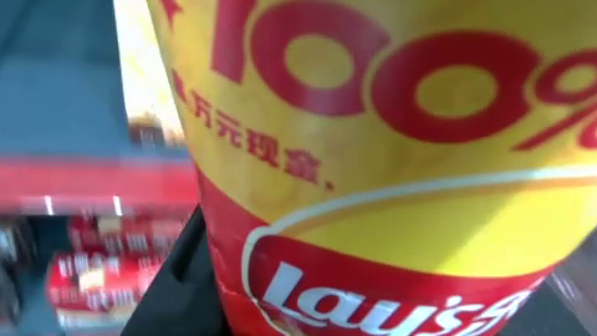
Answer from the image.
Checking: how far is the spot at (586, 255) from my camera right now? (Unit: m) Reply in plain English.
The spot at (586, 255) appears at a camera distance of 0.564 m.
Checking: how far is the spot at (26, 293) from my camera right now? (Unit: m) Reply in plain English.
The spot at (26, 293) appears at a camera distance of 0.617 m.
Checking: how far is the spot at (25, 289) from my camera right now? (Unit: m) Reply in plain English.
The spot at (25, 289) appears at a camera distance of 0.620 m.
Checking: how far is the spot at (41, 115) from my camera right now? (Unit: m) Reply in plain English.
The spot at (41, 115) appears at a camera distance of 0.336 m.
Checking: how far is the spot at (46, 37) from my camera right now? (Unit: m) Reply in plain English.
The spot at (46, 37) appears at a camera distance of 0.396 m.
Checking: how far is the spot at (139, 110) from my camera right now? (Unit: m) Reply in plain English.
The spot at (139, 110) appears at a camera distance of 0.306 m.
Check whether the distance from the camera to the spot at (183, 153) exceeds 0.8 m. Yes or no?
no
